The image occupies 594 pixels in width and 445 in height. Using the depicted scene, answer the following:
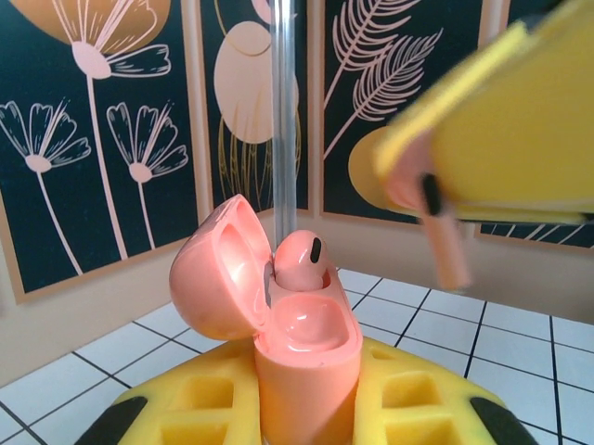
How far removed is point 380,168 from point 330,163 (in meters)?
0.792

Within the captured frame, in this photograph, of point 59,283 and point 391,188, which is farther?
point 59,283

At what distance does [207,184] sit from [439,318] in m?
0.493

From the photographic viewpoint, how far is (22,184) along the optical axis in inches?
17.99

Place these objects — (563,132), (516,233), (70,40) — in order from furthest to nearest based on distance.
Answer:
(516,233), (70,40), (563,132)

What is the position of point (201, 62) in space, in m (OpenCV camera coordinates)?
(-0.171, -0.297, 0.670)

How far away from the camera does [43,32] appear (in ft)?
1.487

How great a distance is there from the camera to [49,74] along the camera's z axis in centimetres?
46.5

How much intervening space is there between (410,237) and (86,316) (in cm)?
62.6

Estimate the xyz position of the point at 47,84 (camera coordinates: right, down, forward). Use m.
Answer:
(-0.317, -0.179, 0.465)

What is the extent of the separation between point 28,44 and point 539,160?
568mm

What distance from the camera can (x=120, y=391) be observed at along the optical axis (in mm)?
458

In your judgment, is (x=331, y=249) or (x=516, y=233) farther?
(x=331, y=249)

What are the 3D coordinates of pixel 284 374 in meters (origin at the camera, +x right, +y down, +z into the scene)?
(-0.002, 0.026, 0.064)

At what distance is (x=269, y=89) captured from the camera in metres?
0.851

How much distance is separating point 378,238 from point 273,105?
39.8 centimetres

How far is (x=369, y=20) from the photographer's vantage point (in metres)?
0.739

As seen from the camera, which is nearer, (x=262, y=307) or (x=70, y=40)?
(x=262, y=307)

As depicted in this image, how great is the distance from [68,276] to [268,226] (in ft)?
1.588

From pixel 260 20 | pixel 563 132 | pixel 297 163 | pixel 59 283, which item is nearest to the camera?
pixel 563 132

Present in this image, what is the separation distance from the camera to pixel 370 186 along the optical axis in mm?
821

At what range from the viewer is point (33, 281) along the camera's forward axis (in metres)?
0.482

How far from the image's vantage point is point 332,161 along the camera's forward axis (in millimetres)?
858
